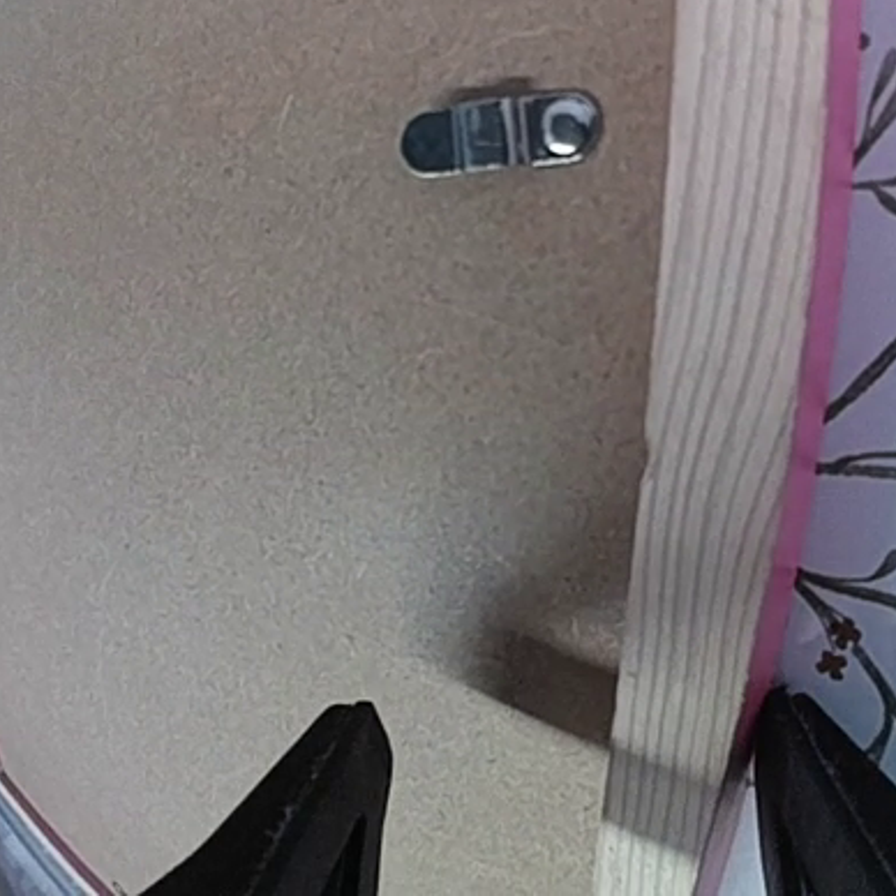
fingertips to the small metal clip at 529,128, forward component along the gripper's axis only, in centimeters? Tell me briefly.
Answer: 3.0 centimeters from the fingertips.
For alignment with the small metal clip at 529,128, how should the TCP move sideways and vertically in the tool frame, in centimeters? Tell me briefly.
Answer: Correction is 0.4 centimeters to the left and 7.1 centimeters up.
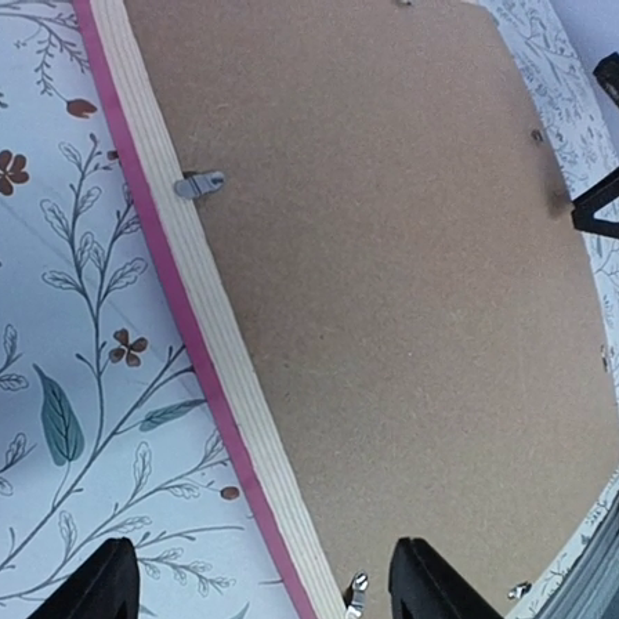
fingertips to the metal clip at 355,594, forward component along the gripper's axis only, in centimeters? Tell me briefly.
Answer: 5.4 centimeters from the fingertips.
For alignment with the metal clip at 355,594, how should the TCP move sideways and vertically in the tool frame, in centimeters? Tell me briefly.
Answer: Correction is 4.1 centimeters to the right and 10.3 centimeters down.
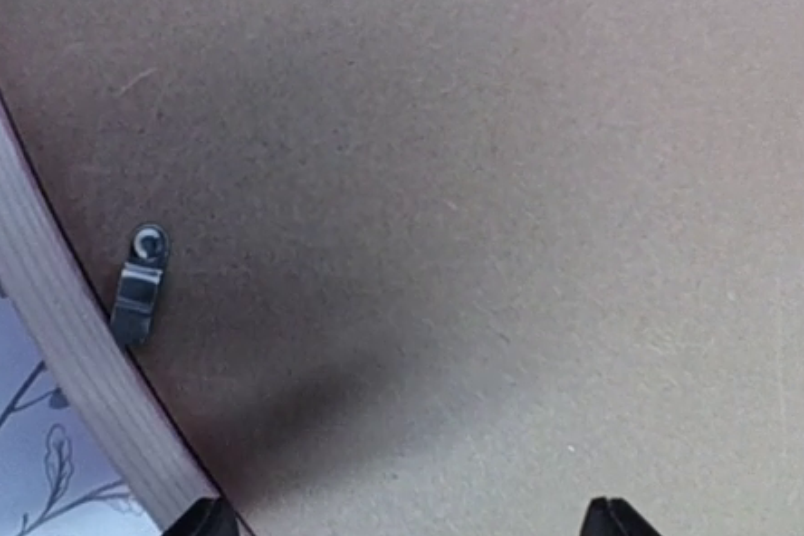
fingertips to the metal clip at 143,272, forward component along the gripper's axis only, in centimeters? Tell me briefly.
Answer: 3.4 centimeters from the fingertips.
For alignment with the metal clip at 143,272, how should the TCP move sideways and vertically in the tool frame, in centimeters? Tell me briefly.
Answer: Correction is 5.2 centimeters to the left and 3.0 centimeters up.
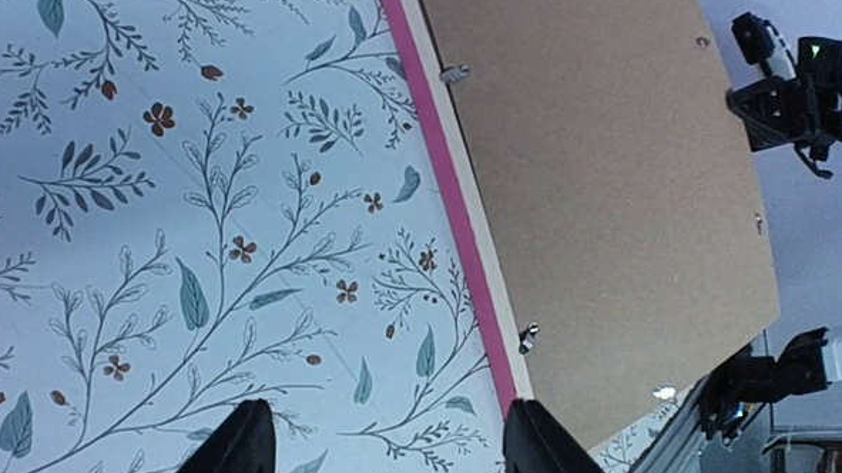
fingertips to the metal clip at 527,338, forward component along the gripper's axis only, in centimeters? Tell me briefly.
Answer: 16.1 centimeters from the fingertips.
